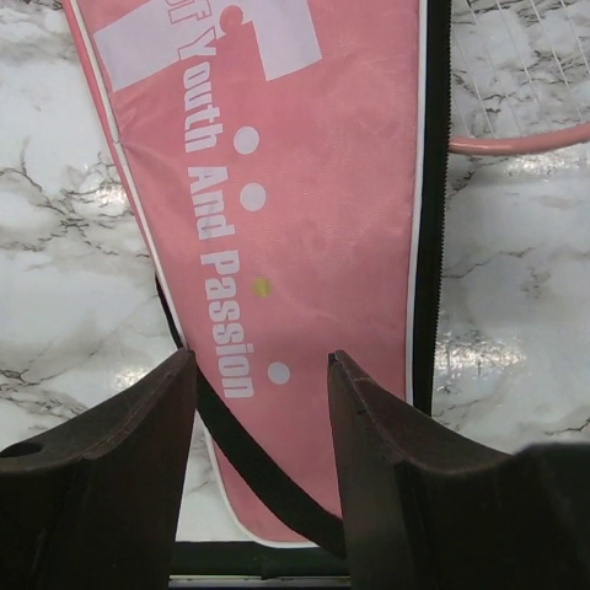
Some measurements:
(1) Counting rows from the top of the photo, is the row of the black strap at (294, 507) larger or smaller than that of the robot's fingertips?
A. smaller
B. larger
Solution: B
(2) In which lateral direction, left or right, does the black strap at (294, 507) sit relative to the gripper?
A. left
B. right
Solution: B
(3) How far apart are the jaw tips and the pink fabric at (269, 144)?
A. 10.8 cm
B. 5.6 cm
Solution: A
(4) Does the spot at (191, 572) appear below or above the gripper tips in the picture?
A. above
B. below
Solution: B
